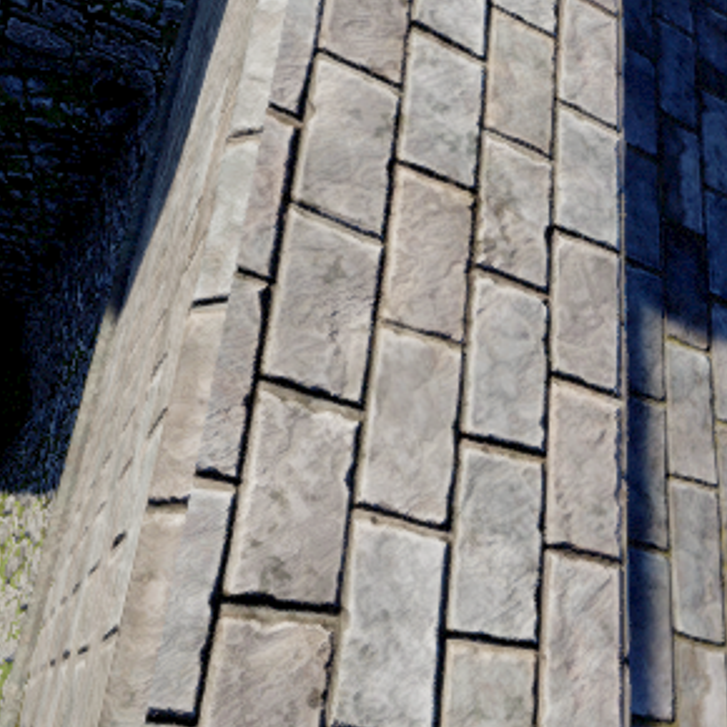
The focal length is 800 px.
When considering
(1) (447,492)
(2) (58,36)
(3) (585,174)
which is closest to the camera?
(1) (447,492)

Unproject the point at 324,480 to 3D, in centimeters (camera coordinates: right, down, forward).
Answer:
(-6, 21, 140)

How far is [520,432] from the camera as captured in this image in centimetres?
161

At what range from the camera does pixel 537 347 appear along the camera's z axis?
1.71 metres

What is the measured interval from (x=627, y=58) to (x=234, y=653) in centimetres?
370

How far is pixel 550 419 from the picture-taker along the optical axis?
1.66m

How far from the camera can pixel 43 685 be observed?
236cm

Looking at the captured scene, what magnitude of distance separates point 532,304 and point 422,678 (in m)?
0.83

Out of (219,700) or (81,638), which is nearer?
(219,700)

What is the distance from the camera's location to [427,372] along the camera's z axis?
157cm

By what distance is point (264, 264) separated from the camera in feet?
4.94

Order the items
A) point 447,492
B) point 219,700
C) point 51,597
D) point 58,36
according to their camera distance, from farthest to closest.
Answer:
point 58,36 → point 51,597 → point 447,492 → point 219,700

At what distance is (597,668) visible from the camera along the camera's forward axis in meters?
1.48

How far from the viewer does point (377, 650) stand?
4.33 ft

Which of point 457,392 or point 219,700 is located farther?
point 457,392

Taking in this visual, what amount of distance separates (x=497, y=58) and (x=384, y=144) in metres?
0.46

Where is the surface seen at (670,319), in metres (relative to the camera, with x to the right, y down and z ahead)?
(1.36, -0.18, 3.48)

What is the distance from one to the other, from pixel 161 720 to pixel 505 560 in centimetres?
67

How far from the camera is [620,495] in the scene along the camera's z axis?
65.4 inches

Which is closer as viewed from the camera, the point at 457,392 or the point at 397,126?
the point at 457,392

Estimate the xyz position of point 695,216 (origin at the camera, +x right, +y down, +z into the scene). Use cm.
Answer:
(159, -69, 381)

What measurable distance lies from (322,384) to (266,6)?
0.86m

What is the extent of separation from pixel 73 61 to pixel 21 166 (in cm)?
219
